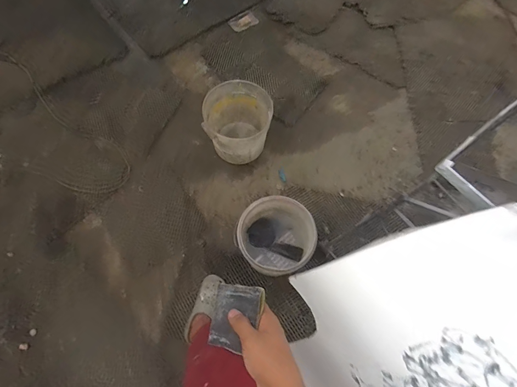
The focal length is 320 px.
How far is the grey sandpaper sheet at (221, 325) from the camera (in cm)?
47.7
